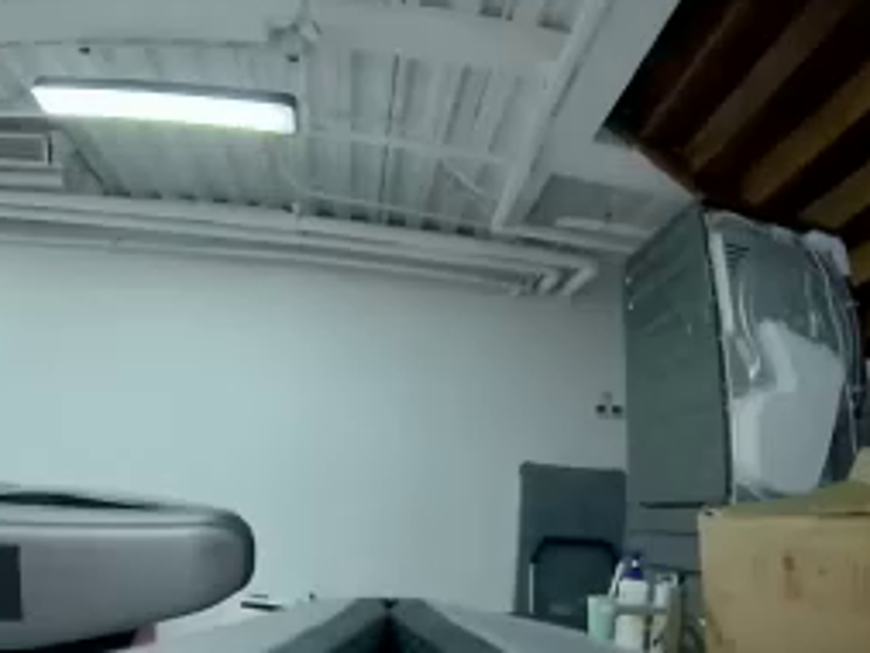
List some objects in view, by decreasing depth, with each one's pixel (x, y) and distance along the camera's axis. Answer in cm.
1. black chair: [572, 520], 277.1 cm
2. ceiling light: [118, 101], 194.9 cm
3. white bottle: [631, 589], 88.1 cm

